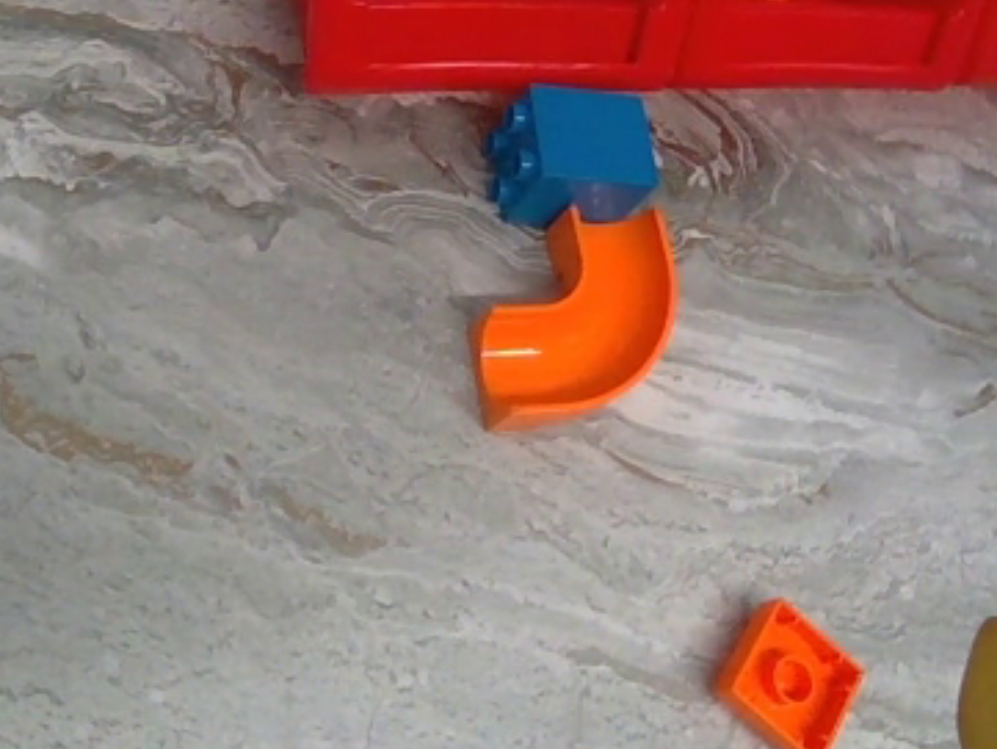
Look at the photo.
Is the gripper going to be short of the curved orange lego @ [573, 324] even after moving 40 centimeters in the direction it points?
No.

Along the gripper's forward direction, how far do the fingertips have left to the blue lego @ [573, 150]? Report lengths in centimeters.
Around 23.5 centimeters.

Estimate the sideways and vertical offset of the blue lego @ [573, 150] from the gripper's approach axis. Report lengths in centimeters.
4.7 centimeters to the right, then 3.2 centimeters down.

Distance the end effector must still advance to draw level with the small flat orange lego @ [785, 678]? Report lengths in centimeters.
Around 15.4 centimeters.

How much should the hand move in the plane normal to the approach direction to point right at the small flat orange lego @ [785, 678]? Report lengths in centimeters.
10.4 centimeters to the right, then 15.7 centimeters down.

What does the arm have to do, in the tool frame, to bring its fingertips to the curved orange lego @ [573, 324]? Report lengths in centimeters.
4.7 centimeters to the right, then 7.6 centimeters down, then 21.0 centimeters forward.

